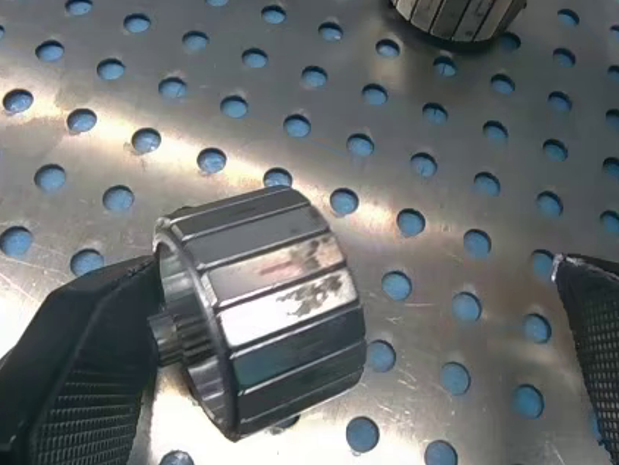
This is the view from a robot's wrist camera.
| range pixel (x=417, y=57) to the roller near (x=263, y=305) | 0.092 meters |
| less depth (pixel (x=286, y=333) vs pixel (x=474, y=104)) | Pixel (x=286, y=333) |
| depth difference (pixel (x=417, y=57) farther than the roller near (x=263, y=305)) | 0.063 meters |
